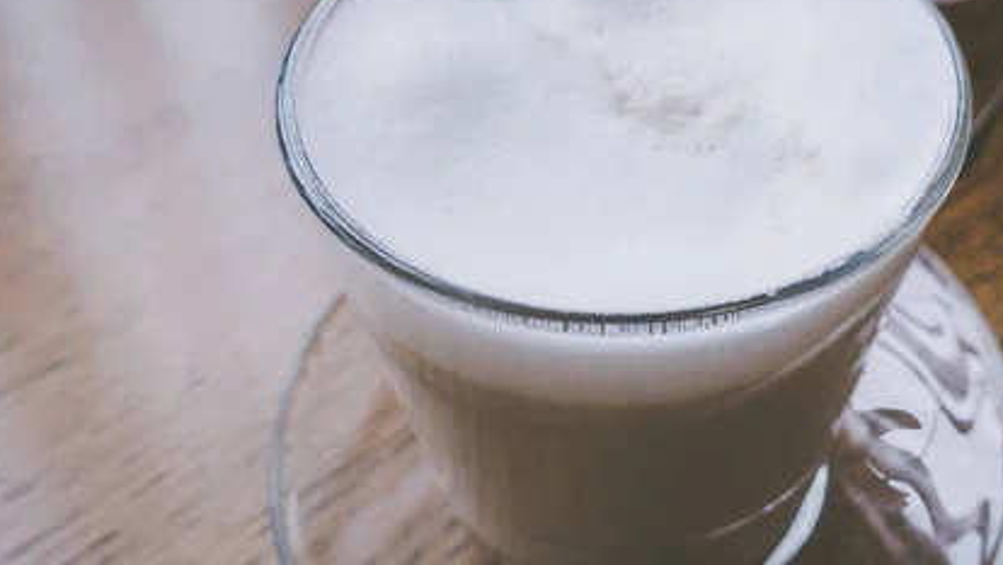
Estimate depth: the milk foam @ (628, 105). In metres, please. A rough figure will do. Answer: 0.26
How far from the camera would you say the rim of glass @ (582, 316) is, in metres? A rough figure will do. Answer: 0.23
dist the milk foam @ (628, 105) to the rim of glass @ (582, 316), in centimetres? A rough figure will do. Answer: 4
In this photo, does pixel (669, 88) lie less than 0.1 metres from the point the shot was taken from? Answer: no
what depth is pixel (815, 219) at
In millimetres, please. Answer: 249
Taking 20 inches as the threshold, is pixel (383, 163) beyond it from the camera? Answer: no
